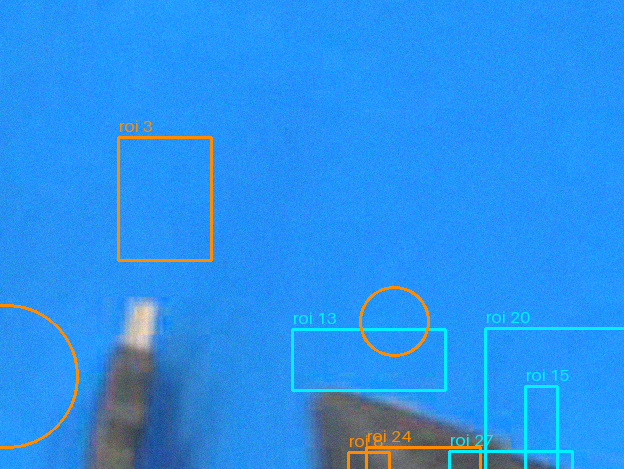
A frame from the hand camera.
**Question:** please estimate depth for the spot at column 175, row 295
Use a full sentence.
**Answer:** The spot at column 175, row 295 lies at roughly 28.1cm from the camera.

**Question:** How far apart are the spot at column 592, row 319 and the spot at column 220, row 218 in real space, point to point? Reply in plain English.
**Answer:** Straight-line distance, the spot at column 592, row 319 to the spot at column 220, row 218: 7.3cm.

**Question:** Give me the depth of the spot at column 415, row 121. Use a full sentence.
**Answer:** Along the camera's viewing axis, the spot at column 415, row 121 is 32.2cm out.

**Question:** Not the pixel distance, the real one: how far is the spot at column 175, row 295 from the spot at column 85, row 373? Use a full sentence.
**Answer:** The spot at column 175, row 295 and the spot at column 85, row 373 sit about 2.5cm from each other.

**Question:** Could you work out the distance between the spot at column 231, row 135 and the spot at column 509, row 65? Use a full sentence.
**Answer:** Measured in 3D, the distance from the spot at column 231, row 135 to the spot at column 509, row 65 is 6.6cm.

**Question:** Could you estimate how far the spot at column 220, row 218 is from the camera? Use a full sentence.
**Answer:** As far as I can tell, the spot at column 220, row 218 is 29.5cm from the camera.

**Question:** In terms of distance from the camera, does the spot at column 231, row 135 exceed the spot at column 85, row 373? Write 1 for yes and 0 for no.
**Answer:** 1

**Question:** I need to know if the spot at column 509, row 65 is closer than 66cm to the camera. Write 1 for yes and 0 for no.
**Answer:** 1

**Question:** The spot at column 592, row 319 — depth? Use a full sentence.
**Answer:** From the lens, the spot at column 592, row 319 is about 29.5cm away.

